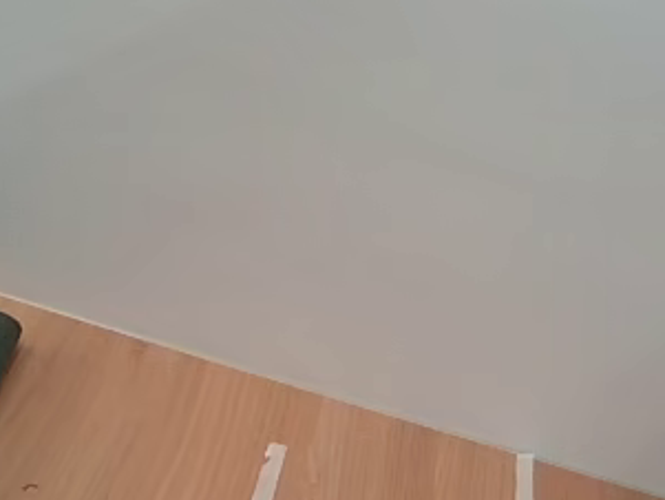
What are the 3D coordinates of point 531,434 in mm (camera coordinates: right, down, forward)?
(133, 125, 577)

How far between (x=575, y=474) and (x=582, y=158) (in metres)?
0.236

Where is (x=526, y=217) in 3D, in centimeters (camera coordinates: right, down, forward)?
(10.7, -1.6, 48.9)

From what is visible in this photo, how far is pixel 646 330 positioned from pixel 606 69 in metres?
0.163

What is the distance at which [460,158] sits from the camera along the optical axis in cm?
47.6

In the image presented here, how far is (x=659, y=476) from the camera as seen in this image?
57.7 centimetres

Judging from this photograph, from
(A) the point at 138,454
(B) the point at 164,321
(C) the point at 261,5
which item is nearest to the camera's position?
(C) the point at 261,5

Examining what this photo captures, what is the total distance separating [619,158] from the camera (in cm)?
46.2

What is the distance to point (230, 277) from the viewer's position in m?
0.547

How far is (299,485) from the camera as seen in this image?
1.687ft

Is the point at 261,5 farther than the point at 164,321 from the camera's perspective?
No

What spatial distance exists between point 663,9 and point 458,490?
0.300 m

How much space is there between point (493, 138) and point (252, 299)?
0.606ft

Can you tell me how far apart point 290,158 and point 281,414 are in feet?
0.572

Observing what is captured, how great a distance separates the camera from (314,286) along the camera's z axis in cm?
53.8

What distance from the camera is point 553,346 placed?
53.3 cm

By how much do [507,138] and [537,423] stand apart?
20.6 cm

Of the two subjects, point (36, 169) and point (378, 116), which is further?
point (36, 169)

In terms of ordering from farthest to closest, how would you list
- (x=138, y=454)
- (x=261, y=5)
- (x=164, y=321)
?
(x=164, y=321), (x=138, y=454), (x=261, y=5)

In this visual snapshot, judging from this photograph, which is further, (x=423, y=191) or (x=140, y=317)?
(x=140, y=317)

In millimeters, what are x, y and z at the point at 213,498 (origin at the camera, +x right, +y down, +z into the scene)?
(-70, 147, 489)

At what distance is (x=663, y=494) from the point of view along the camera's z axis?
0.585 metres

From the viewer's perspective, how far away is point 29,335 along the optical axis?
1.847 ft
